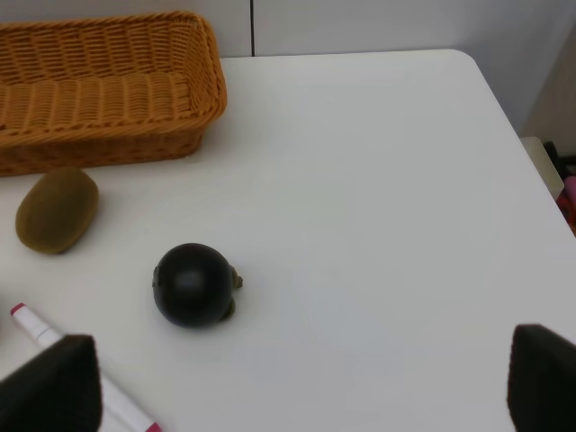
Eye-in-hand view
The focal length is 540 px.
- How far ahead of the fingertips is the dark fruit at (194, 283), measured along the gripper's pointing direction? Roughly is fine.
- Roughly 24 centimetres.
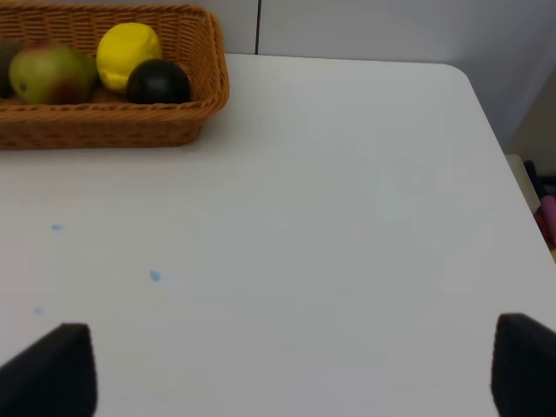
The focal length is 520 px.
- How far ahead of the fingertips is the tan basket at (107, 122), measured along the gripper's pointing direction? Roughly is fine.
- Roughly 37 centimetres.
